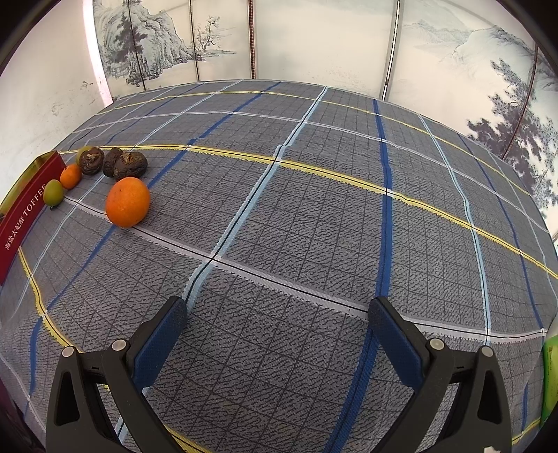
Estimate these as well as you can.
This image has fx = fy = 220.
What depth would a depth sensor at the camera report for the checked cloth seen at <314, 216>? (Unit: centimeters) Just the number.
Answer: 15.1
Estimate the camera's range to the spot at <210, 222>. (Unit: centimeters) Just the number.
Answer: 14.8
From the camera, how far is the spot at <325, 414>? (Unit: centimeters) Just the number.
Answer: 7.6
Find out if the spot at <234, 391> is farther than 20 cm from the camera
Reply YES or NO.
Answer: NO
